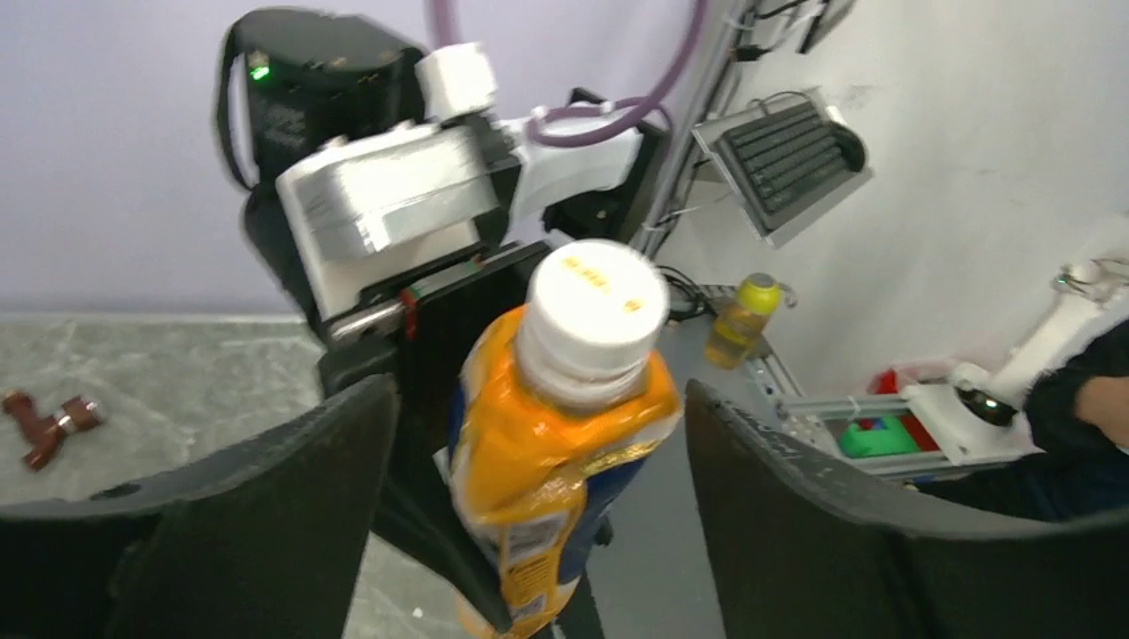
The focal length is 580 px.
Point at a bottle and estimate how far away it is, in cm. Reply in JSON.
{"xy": [566, 409], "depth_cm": 13.9}
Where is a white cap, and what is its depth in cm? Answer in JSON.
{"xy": [598, 305], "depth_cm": 12.4}
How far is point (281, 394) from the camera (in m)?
0.744
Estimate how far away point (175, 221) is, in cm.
73.7
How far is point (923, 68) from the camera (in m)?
1.107
